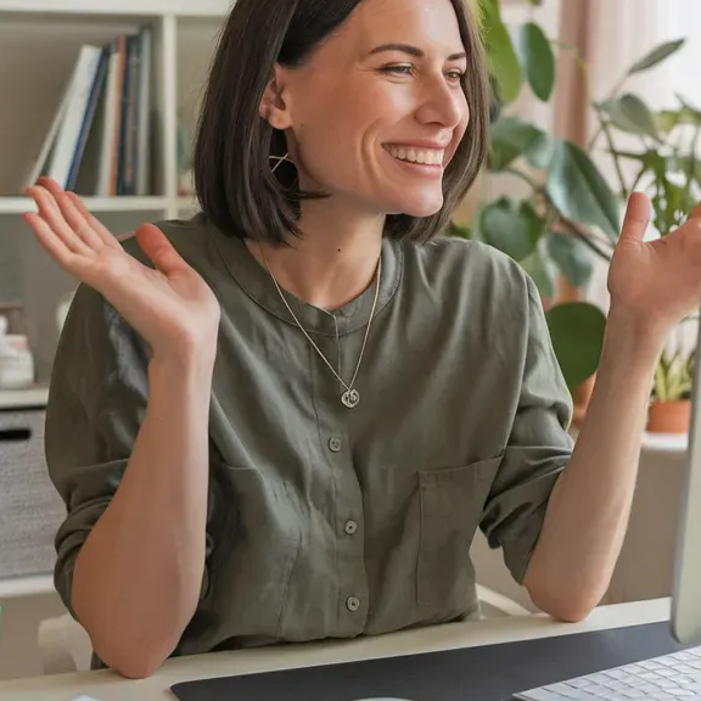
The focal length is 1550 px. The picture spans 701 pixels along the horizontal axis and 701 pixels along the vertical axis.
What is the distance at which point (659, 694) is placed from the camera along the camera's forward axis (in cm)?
110

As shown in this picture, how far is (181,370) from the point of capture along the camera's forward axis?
3.96 ft

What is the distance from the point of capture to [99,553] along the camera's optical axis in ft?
4.14

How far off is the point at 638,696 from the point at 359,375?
0.47 meters

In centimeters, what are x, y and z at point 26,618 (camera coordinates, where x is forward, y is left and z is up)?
(307, 63, -52)

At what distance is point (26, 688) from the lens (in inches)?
45.6

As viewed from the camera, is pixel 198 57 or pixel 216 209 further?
pixel 198 57

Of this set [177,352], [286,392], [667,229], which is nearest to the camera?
[177,352]

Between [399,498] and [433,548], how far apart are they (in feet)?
0.18

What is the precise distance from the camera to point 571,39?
10.4ft

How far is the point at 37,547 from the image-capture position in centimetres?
281

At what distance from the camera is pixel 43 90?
3045 millimetres

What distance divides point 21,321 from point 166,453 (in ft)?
5.70

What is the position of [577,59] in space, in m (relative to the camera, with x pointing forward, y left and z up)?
(3.07, -0.45, 0.58)

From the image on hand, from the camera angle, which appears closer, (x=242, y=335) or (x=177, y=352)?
(x=177, y=352)

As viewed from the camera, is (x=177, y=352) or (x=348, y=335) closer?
(x=177, y=352)

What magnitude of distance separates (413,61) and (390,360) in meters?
0.28

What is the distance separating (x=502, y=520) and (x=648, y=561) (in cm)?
124

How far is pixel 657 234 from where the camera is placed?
274 centimetres

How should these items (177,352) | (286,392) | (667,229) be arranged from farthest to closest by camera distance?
1. (667,229)
2. (286,392)
3. (177,352)

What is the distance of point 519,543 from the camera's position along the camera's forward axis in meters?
1.46

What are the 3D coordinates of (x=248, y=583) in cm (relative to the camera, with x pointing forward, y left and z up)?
(135, 9, -20)

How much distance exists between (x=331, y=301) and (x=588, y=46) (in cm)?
178
